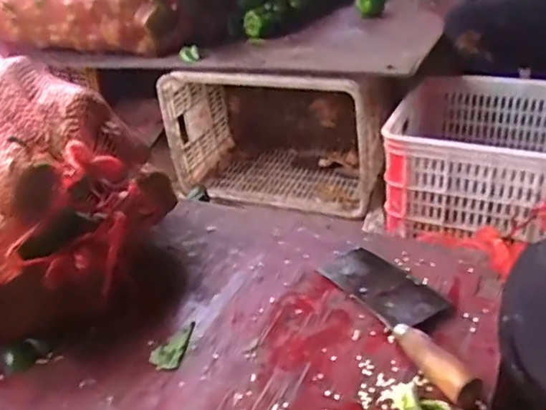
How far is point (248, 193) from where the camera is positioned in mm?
1452

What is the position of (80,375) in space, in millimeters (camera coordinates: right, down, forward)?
(-198, 175, 574)

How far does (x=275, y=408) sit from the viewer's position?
1.695ft

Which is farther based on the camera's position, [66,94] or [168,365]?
[66,94]

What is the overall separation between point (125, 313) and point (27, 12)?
117.3cm

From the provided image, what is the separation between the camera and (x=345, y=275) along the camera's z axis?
650 millimetres

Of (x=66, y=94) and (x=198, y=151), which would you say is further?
(x=198, y=151)

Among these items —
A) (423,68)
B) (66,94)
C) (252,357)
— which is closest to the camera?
(252,357)

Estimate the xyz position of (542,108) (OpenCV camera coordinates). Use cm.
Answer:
(61.2, -21.9, 126.5)

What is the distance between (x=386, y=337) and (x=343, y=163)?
37.27 inches

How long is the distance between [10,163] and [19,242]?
3.13 inches

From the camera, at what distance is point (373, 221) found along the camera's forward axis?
4.285ft

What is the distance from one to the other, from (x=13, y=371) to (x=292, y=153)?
1122mm

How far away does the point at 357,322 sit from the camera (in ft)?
1.954

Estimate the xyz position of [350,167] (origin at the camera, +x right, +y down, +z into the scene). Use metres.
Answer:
(0.207, -0.100, 1.485)

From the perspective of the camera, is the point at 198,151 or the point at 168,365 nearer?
the point at 168,365

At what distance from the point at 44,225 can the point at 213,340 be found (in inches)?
8.37

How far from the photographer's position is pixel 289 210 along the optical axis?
1419mm

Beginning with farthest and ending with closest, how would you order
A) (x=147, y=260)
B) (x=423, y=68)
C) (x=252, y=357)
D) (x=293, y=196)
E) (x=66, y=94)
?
(x=293, y=196) > (x=423, y=68) > (x=147, y=260) > (x=66, y=94) > (x=252, y=357)

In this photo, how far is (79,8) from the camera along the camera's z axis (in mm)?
1422

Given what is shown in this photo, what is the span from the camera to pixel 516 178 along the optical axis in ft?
3.396

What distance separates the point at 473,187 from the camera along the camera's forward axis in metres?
1.069

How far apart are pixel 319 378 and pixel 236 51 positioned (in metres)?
1.129
